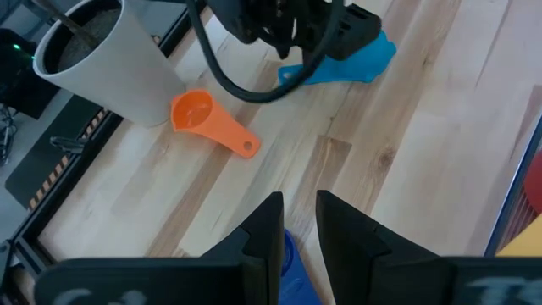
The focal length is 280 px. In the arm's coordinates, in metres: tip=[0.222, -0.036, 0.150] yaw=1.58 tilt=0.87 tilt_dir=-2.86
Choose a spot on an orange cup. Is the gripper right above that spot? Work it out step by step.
Orange cup: at (207, 119)
Going straight down, the gripper lands at: (340, 255)
Error right in the picture ≈ -0.142 m
Error up in the picture ≈ 0.163 m
Picture right, in the arm's axes = (cos(yaw), sin(yaw)) = (cos(1.58), sin(1.58)) = (-0.009, 1.000)
Picture up, in the arm's axes = (-sin(yaw), cos(yaw)) = (-1.000, -0.009)
Move = error right × picture right + error up × picture up = -0.142 × (-0.009, 1.000) + 0.163 × (-1.000, -0.009) = (-0.162, -0.143) m
Goal = tip + move = (0.222, -0.036) + (-0.162, -0.143) = (0.060, -0.179) m
Distance to move = √((-0.162)² + (-0.143)²) = 0.216 m
Lined up (within 0.02 m)? 0.216 ≥ 0.02, so no
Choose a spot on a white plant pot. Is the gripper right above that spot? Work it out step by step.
White plant pot: at (101, 63)
Going straight down, the gripper lands at: (340, 255)
Error right in the picture ≈ -0.224 m
Error up in the picture ≈ 0.193 m
Picture right, in the arm's axes = (cos(yaw), sin(yaw)) = (cos(1.58), sin(1.58)) = (-0.009, 1.000)
Picture up, in the arm's axes = (-sin(yaw), cos(yaw)) = (-1.000, -0.009)
Move = error right × picture right + error up × picture up = -0.224 × (-0.009, 1.000) + 0.193 × (-1.000, -0.009) = (-0.191, -0.226) m
Goal = tip + move = (0.222, -0.036) + (-0.191, -0.226) = (0.031, -0.262) m
Distance to move = √((-0.191)² + (-0.226)²) = 0.296 m
Lined up (within 0.02 m)? 0.296 ≥ 0.02, so no
